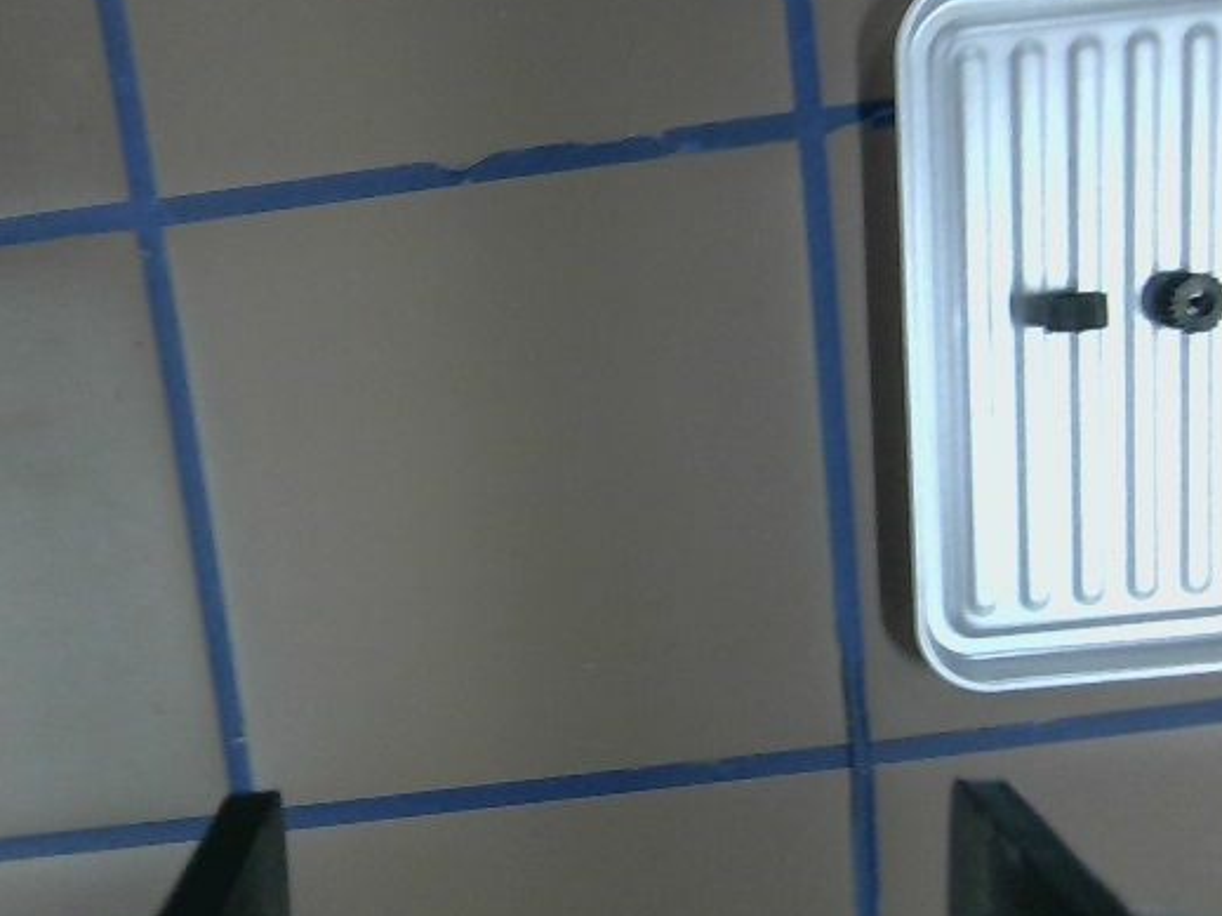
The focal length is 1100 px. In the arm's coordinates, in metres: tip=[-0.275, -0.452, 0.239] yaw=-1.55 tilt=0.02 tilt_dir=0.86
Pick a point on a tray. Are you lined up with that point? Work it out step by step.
Tray: at (994, 538)
Where the gripper would land: (574, 505)
Offset right in the picture ≈ 0.157 m
Offset up in the picture ≈ -0.014 m
Picture right, in the arm's axes = (cos(yaw), sin(yaw)) = (cos(-1.55), sin(-1.55)) = (0.021, -1.000)
Picture up, in the arm's axes = (-sin(yaw), cos(yaw)) = (1.000, 0.021)
Move = offset right · picture right + offset up · picture up = 0.157 · (0.021, -1.000) + (-0.014) · (1.000, 0.021) = (-0.011, -0.157) m
New position = tip + move = (-0.275, -0.452) + (-0.011, -0.157) = (-0.286, -0.609) m
Distance to move = √((-0.011)² + (-0.157)²) = 0.157 m
Lined up (within 0.02 m)? 0.157 ≥ 0.02, so no
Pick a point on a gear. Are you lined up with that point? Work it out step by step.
Gear: at (1185, 295)
Where the gripper would land: (574, 505)
Offset right in the picture ≈ 0.215 m
Offset up in the picture ≈ 0.075 m
Picture right, in the arm's axes = (cos(yaw), sin(yaw)) = (cos(-1.55), sin(-1.55)) = (0.021, -1.000)
Picture up, in the arm's axes = (-sin(yaw), cos(yaw)) = (1.000, 0.021)
Move = offset right · picture right + offset up · picture up = 0.215 · (0.021, -1.000) + 0.075 · (1.000, 0.021) = (0.080, -0.213) m
New position = tip + move = (-0.275, -0.452) + (0.080, -0.213) = (-0.195, -0.665) m
Distance to move = √(0.080² + (-0.213)²) = 0.228 m
Lined up (within 0.02 m)? 0.228 ≥ 0.02, so no
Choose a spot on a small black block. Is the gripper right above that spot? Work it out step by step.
Small black block: at (1063, 304)
Where the gripper would land: (574, 505)
Offset right in the picture ≈ 0.173 m
Offset up in the picture ≈ 0.072 m
Picture right, in the arm's axes = (cos(yaw), sin(yaw)) = (cos(-1.55), sin(-1.55)) = (0.021, -1.000)
Picture up, in the arm's axes = (-sin(yaw), cos(yaw)) = (1.000, 0.021)
Move = offset right · picture right + offset up · picture up = 0.173 · (0.021, -1.000) + 0.072 · (1.000, 0.021) = (0.076, -0.171) m
New position = tip + move = (-0.275, -0.452) + (0.076, -0.171) = (-0.199, -0.623) m
Distance to move = √(0.076² + (-0.171)²) = 0.187 m
Lined up (within 0.02 m)? 0.187 ≥ 0.02, so no
